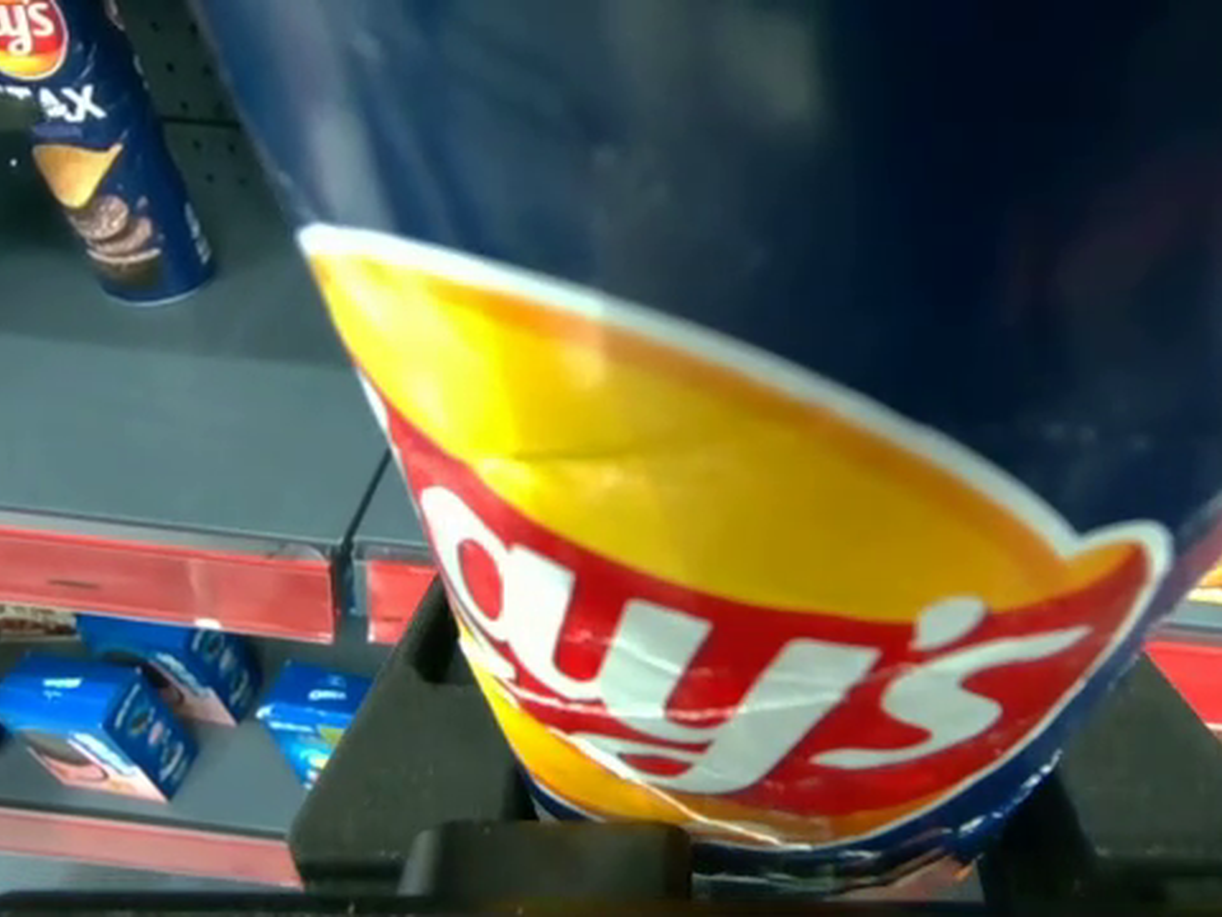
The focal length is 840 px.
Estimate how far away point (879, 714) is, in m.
0.060
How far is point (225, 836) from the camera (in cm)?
65.4
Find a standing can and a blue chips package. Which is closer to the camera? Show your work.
Standing can: pixel (90, 128), depth ≈ 45.3 cm
Blue chips package: pixel (765, 510), depth ≈ 4.7 cm
Depths: 4.7 < 45.3
Answer: blue chips package
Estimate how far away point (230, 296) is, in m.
0.499
